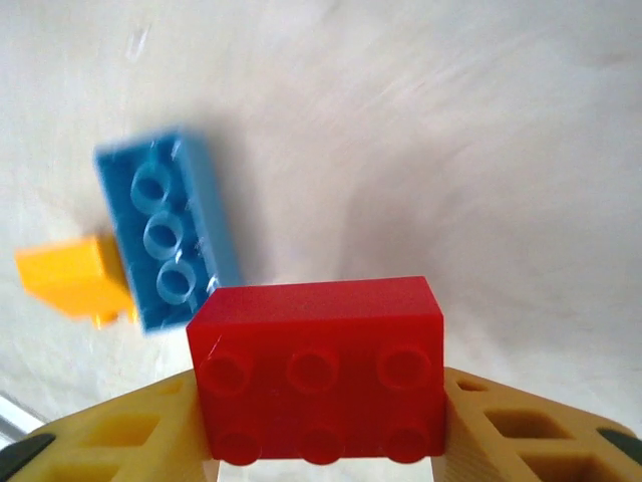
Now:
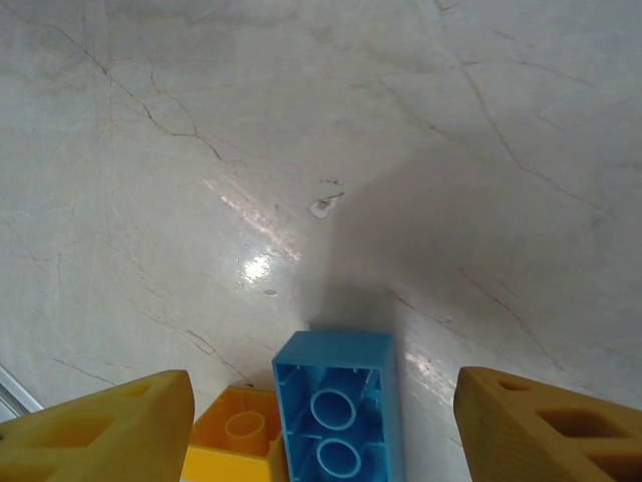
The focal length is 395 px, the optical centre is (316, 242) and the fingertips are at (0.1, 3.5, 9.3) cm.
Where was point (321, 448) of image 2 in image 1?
[146, 232]
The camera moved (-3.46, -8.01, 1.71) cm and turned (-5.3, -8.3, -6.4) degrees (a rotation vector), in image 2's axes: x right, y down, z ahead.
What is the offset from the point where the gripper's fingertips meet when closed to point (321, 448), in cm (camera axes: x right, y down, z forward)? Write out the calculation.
In image 1: (146, 232)
Lens distortion: small
With the camera's turn undone = (146, 232) rotated by (5.3, 8.3, 6.4) degrees = (213, 182)
Disparity in y = 182 - 448 = -266 px
Pixels from centre = 182 - 242 = -60 px
Depth = (focal length * move down - pixels from centre * move ahead) / disparity = (395 * (-8.01) - (-60) * 1.71) / (-266) = (-3163.95 - (-102.6)) / (-266) = -3061.35 / (-266) = 11.5 cm
Right of the camera = (x - centre x) * depth / focal length = (321 - 316) * 11.5 / 395 = 0.1 cm
Down from the camera = (y - centre y) * depth / focal length = (448 - 242) * 11.5 / 395 = 6.0 cm
Offset = (right, down, depth) - fingertips = (0.1, 6.0, 11.5) - (0.1, 3.5, 9.3) = (0.0, 2.5, 2.2) cm
Between the fingers? no
